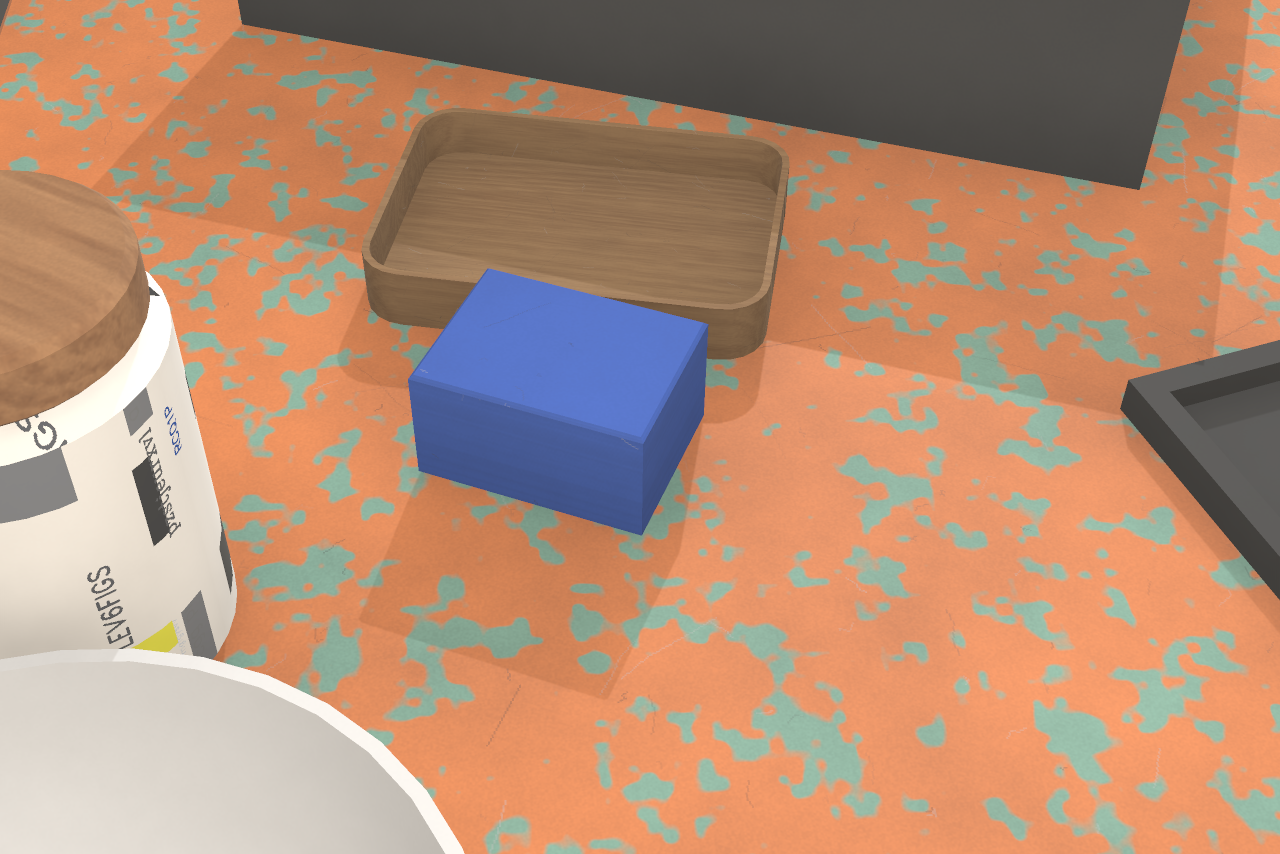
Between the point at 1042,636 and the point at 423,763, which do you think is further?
the point at 1042,636

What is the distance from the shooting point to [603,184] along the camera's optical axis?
49.5 centimetres

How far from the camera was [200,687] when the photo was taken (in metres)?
0.313

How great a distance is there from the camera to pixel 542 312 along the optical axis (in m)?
0.407

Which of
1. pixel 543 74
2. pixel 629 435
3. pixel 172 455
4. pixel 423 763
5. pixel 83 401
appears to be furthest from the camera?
pixel 543 74

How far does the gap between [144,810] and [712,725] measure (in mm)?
118

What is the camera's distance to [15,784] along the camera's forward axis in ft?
1.044

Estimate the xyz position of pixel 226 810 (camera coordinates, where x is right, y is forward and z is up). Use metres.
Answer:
(-0.079, 0.318, -0.073)

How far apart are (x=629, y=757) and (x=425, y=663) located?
5.2 centimetres

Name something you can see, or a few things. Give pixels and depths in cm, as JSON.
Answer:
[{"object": "tray", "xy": [582, 219], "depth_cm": 48.3}]

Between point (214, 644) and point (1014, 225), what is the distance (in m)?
0.261

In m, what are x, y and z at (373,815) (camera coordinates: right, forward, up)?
(-0.048, 0.302, -0.071)

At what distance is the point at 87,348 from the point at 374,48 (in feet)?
0.929

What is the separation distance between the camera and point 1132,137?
49.0cm

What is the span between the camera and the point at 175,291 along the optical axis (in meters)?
0.462

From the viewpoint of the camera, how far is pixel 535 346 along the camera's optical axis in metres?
0.398

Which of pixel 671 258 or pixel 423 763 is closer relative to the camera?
pixel 423 763

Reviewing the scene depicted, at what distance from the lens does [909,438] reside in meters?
0.423
